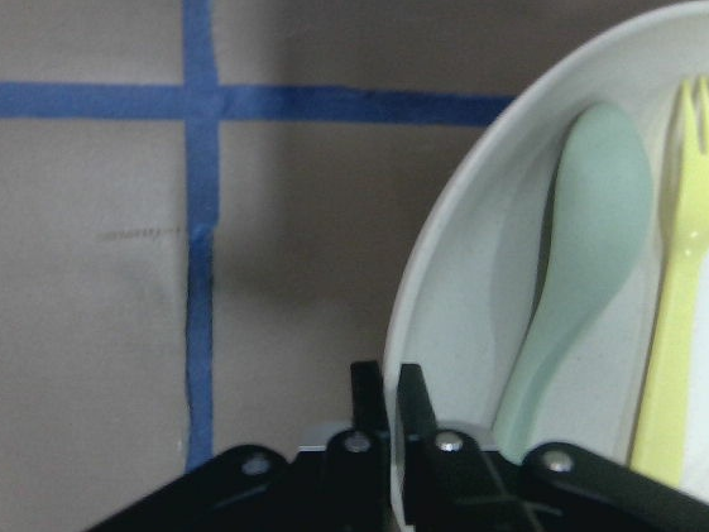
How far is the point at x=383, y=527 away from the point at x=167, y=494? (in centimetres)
3.7 centimetres
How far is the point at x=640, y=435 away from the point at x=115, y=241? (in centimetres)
17.5 centimetres
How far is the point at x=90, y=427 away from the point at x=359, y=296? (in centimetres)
9.9 centimetres
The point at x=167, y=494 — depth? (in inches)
3.9 inches
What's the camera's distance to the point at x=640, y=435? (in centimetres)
19.0 centimetres
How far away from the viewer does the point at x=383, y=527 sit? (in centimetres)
8.7 centimetres
